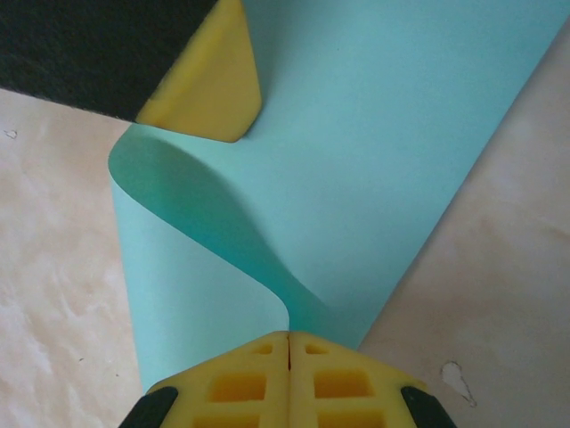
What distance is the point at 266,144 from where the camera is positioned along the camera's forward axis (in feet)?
0.347

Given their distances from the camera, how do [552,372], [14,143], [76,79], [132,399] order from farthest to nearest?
[14,143] → [132,399] → [552,372] → [76,79]

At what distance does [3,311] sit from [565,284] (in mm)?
189

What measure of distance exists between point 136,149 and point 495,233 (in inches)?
4.21

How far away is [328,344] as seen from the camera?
3.21 inches

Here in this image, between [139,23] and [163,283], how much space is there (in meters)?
0.070

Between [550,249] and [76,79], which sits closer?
[76,79]

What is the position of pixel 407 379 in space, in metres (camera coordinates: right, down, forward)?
(0.023, 0.031, 0.066)

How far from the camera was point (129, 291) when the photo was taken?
0.113m

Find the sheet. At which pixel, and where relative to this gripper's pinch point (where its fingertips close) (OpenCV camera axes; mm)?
(373, 133), offset (24, -59, 3)

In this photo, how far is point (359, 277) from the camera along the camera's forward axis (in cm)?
9.7

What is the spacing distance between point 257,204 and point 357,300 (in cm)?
4.0

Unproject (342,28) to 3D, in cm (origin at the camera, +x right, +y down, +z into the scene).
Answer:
(1.7, -5.5, 10.1)

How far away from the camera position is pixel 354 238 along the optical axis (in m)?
0.098

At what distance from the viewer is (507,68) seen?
0.088 meters

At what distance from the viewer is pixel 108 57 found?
2.49 inches

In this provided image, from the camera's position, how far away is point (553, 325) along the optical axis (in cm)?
8.4
